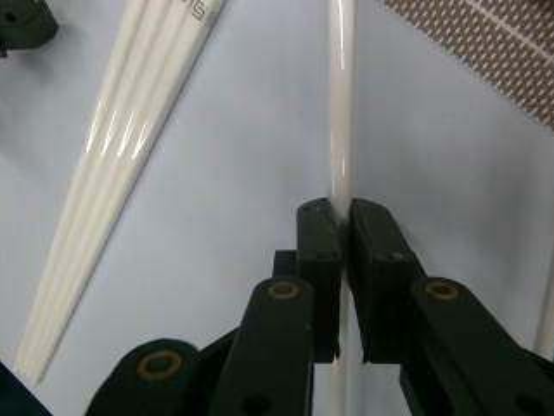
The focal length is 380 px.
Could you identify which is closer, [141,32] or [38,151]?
[141,32]

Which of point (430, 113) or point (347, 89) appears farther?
point (430, 113)

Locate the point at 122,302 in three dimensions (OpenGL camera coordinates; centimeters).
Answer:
(-6.9, -4.2, -17.4)

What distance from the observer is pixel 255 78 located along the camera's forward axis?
0.407 feet

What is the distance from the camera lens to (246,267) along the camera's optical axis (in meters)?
0.142

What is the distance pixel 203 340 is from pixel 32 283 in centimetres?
10.0

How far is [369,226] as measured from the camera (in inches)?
3.19

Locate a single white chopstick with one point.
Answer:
(340, 104)

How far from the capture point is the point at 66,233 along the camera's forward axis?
173 mm

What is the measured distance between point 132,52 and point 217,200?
59 mm

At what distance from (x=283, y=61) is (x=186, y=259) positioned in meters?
0.084

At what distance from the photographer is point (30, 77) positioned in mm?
167

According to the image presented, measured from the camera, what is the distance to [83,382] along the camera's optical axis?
0.199 meters

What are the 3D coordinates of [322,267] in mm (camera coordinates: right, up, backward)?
(9, -11, -72)

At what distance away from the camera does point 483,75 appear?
0.316ft

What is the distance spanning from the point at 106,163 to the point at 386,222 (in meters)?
0.118

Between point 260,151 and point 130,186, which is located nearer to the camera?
point 260,151

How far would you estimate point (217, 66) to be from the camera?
0.422ft
